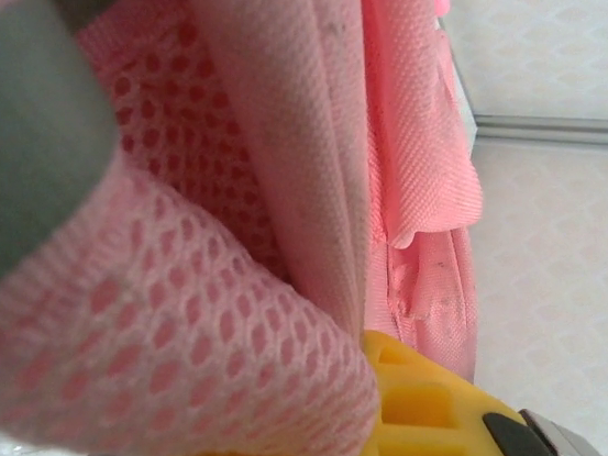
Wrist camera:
Does the spot at (523, 166) appear closer to the camera than the spot at (317, 155) in this picture? (Y/N)

N

Does the spot at (424, 420) appear closer to the camera than the spot at (572, 308) in this picture? (Y/N)

Y

Does the spot at (590, 435) appear closer to the camera than the spot at (313, 410) in this picture? (Y/N)

N

What is the Euclidean distance between the spot at (424, 420) and the spot at (590, 435)?

64.8 cm

